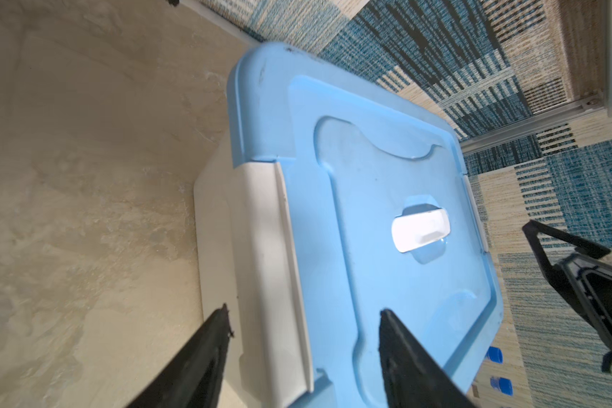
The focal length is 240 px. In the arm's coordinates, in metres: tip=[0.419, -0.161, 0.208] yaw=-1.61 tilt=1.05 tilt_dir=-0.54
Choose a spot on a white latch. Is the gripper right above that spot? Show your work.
White latch: pixel (271, 257)
Spot straight below the gripper: (286, 322)
Gap right in the picture ≈ -0.009 m
Gap up in the picture ≈ 0.025 m
Picture right, in the arm's axes = (cos(yaw), sin(yaw)) = (cos(-1.61), sin(-1.61)) = (-0.039, -0.999)
Picture up, in the arm's axes = (-sin(yaw), cos(yaw)) = (0.999, -0.039)
Move = gap right · picture right + gap up · picture up = -0.009 · (-0.039, -0.999) + 0.025 · (0.999, -0.039) = (0.025, 0.008) m
New position = tip + move = (0.419, -0.161) + (0.025, 0.008) = (0.444, -0.153) m
Distance to move = √(0.025² + 0.008²) = 0.026 m
Lined up (within 0.02 m)? 0.026 ≥ 0.02, so no
